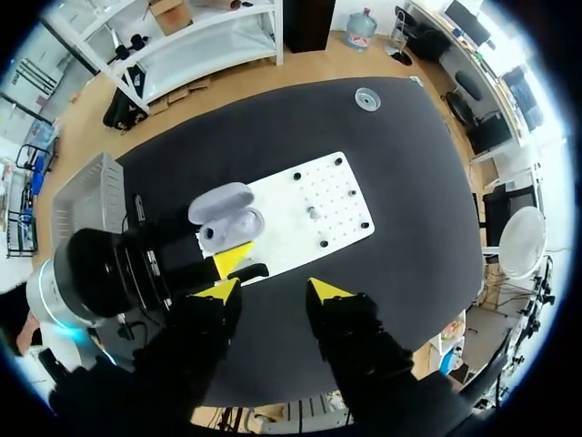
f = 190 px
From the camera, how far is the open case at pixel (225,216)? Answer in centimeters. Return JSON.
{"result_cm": 13.3}
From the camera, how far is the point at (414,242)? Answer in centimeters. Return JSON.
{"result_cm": 31.6}
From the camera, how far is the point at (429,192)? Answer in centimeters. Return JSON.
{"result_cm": 32.7}
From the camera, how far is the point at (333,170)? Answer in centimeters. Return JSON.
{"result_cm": 32.5}
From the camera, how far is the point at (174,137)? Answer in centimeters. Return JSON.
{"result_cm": 34.3}
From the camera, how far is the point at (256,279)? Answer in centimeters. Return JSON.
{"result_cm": 30.8}
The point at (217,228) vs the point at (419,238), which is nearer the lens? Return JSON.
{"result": "point at (217,228)"}
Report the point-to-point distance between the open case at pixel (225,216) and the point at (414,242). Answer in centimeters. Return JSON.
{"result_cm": 36.4}
